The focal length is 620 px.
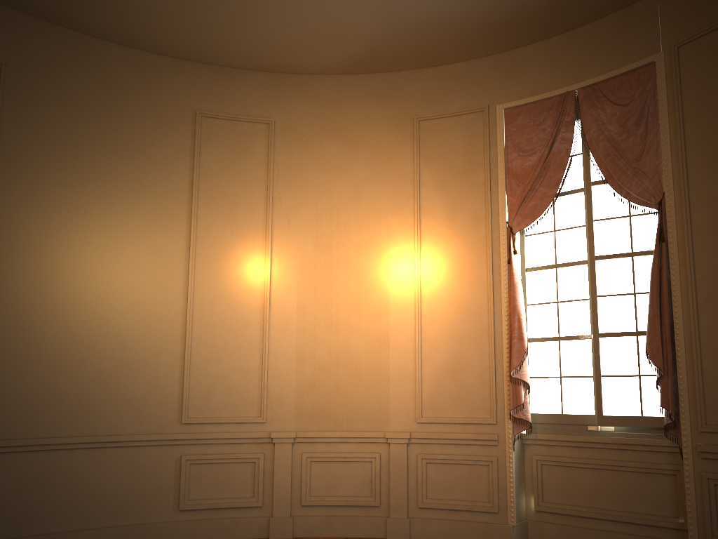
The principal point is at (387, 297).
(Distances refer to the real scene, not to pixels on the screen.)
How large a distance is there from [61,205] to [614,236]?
4466mm

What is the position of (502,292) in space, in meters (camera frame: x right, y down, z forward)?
(0.98, -0.05, 5.31)

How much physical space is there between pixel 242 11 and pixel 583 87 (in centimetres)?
285

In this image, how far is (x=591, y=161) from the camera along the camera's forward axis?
16.5 feet

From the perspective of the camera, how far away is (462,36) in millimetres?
5357

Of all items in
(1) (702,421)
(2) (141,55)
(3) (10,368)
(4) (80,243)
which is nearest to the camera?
(1) (702,421)

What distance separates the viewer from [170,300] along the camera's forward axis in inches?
213

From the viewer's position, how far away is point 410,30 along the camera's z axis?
528 centimetres

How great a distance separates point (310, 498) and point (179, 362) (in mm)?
1636

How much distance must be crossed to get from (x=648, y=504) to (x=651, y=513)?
0.07 m

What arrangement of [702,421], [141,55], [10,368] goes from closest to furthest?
[702,421]
[10,368]
[141,55]

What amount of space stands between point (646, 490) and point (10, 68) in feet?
19.3

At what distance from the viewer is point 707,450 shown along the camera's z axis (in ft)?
13.5

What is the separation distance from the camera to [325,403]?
5.54m

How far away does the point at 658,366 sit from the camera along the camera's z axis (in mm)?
4388

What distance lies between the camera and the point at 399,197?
5.76m

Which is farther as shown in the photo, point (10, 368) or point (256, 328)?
point (256, 328)

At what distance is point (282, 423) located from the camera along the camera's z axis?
18.0 ft

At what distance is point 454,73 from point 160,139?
2.73 m

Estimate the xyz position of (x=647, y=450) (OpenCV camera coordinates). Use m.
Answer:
(1.96, 1.15, 4.69)

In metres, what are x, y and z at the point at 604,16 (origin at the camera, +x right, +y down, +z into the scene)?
(1.77, -2.30, 5.08)

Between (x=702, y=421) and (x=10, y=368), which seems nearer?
(x=702, y=421)

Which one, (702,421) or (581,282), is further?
(581,282)
